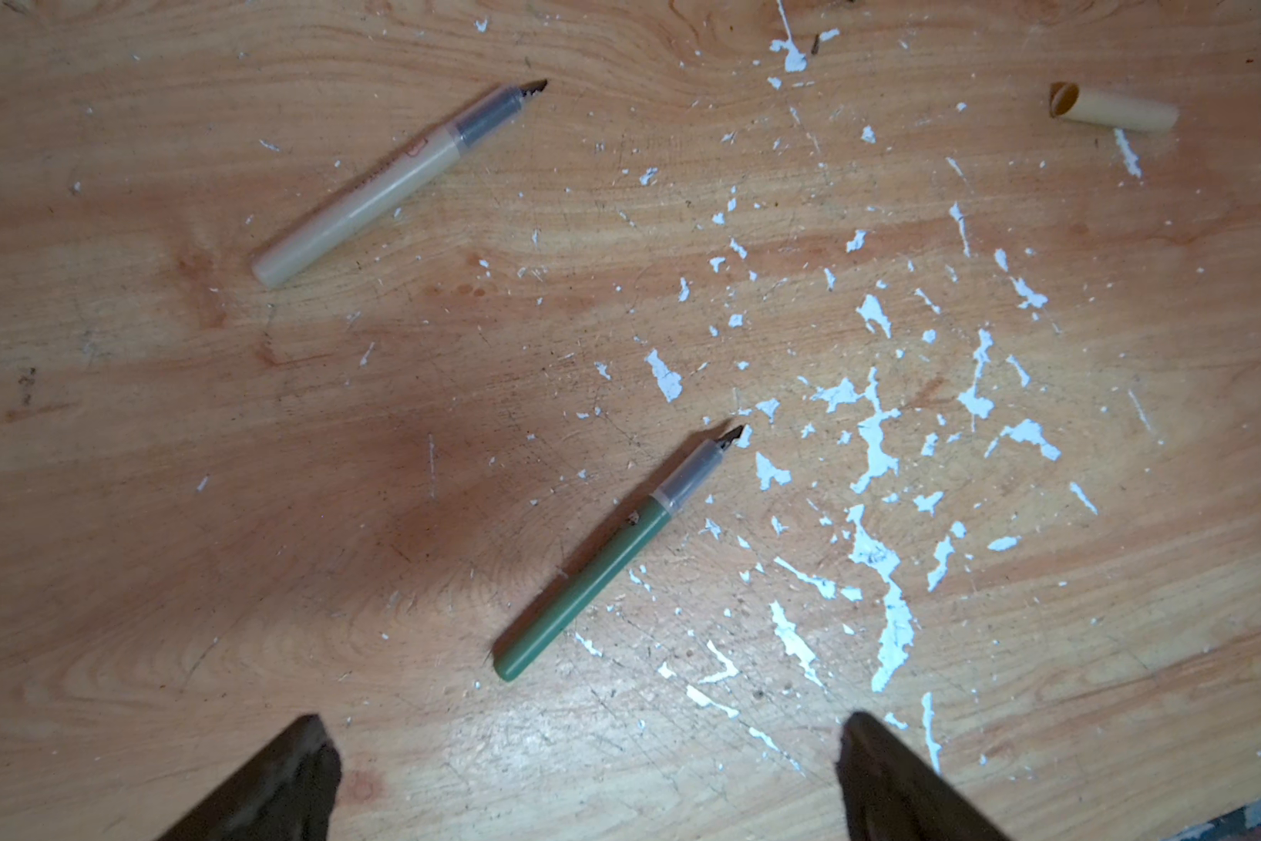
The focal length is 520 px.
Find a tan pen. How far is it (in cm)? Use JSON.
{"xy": [431, 156], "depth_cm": 18.0}
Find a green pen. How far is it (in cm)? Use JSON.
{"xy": [667, 499], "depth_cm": 19.0}
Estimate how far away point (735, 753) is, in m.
0.20
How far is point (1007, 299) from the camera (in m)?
0.23
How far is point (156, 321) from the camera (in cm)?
17.2
